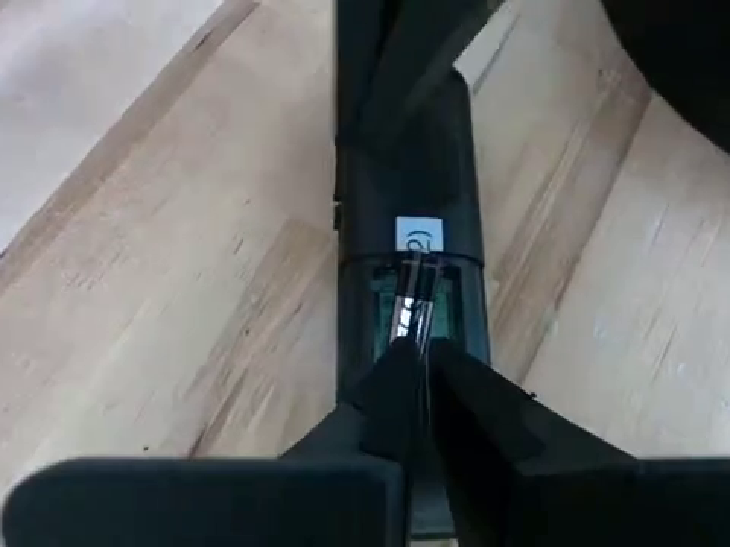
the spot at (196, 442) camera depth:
13.2 cm
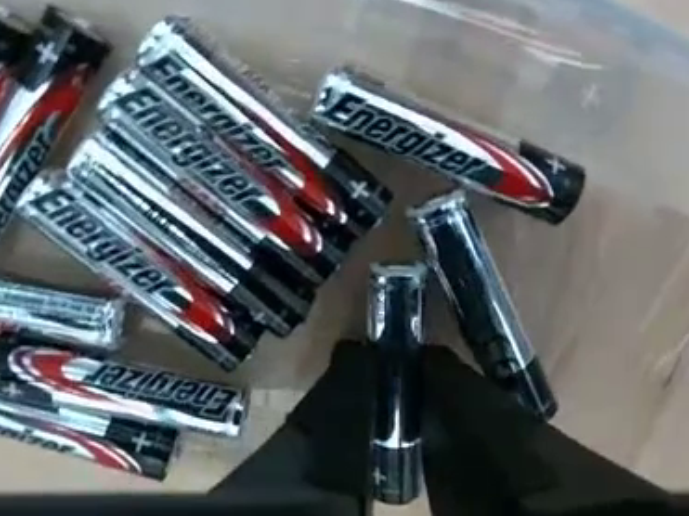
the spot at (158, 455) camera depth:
12.0 cm
